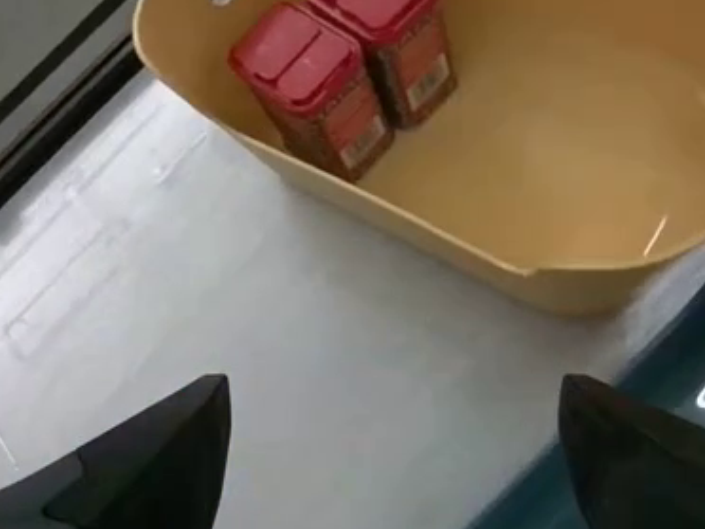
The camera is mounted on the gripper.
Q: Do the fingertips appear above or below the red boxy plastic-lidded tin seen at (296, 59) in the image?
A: The fingertips appear below the red boxy plastic-lidded tin seen at (296, 59) in the image.
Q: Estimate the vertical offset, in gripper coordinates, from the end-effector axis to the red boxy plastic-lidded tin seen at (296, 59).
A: The up/down offset of the red boxy plastic-lidded tin seen at (296, 59) from the tool axis, in the gripper's own frame, is 6.4 centimeters up.
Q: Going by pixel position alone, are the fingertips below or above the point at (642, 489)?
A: In the camera image, the fingertips are above the point at (642, 489).
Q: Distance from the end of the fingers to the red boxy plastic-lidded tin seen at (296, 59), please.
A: Distance from the fingertips to the red boxy plastic-lidded tin seen at (296, 59): 24.8 centimeters.
